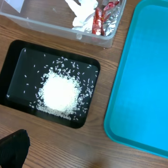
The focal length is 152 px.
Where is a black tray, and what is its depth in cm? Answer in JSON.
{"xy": [8, 79], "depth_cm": 44.3}
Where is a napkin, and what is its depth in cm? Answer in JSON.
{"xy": [82, 11], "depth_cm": 41.0}
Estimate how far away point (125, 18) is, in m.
0.441
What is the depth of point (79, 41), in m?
0.441
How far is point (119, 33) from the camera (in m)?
0.438
